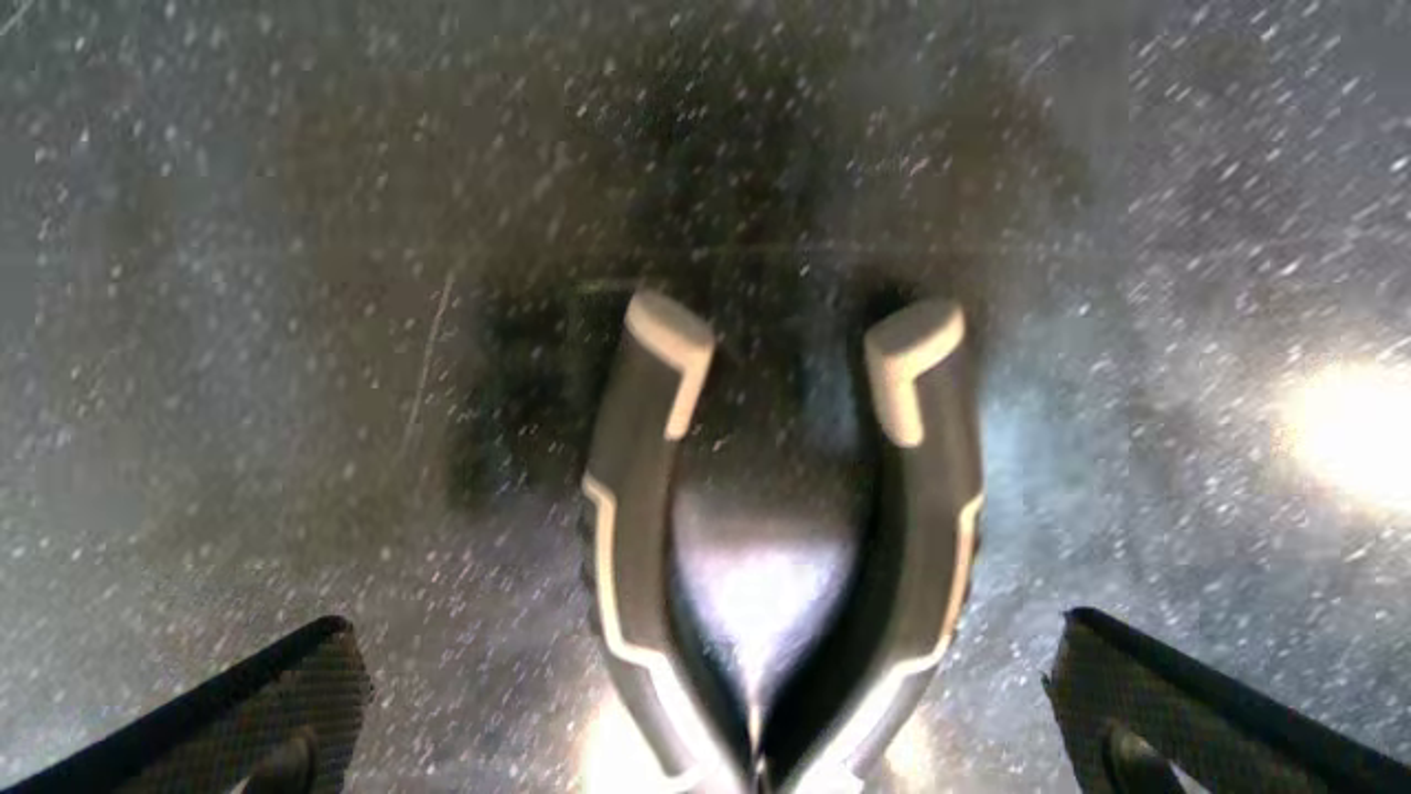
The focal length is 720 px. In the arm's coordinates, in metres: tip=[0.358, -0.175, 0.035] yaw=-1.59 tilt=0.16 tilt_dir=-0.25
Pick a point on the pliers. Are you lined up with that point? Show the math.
Pliers: at (625, 530)
Spot straight below the gripper: (691, 579)
Gap right in the picture: about -0.009 m
Gap up in the picture: about 0.015 m
Picture right, in the arm's axes = (cos(yaw), sin(yaw)) = (cos(-1.59), sin(-1.59)) = (-0.019, -1.000)
Picture up, in the arm's axes = (-sin(yaw), cos(yaw)) = (1.000, -0.019)
Move = gap right * picture right + gap up * picture up = -0.009 * (-0.019, -1.000) + 0.015 * (1.000, -0.019) = (0.015, 0.009) m
Target = tip + move = (0.358, -0.175) + (0.015, 0.009) = (0.373, -0.166) m
Distance to move = sqrt(0.015^2 + 0.009^2) = 0.017 m
Lined up (within 0.02 m)? 0.017 < 0.02, so yes
